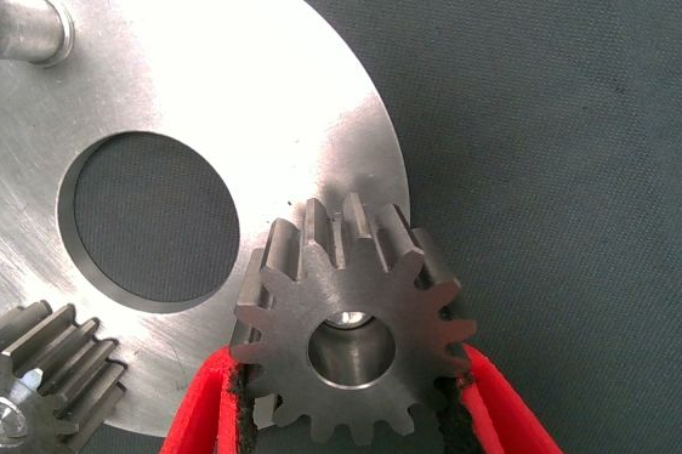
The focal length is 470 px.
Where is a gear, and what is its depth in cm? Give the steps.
Pixel: (347, 330)
Edge pixels: (279, 220), (412, 430)
Apparent size = sqrt((412 - 279)**2 + (430 - 220)**2) = 249 px
Physical size ~ 4.8 cm
Distance = focal length * physical size / apparent size = 470 * 4.8 / 249 = 9.1 cm
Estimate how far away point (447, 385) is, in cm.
8.2
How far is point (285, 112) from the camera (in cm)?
11.1
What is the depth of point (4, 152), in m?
0.121
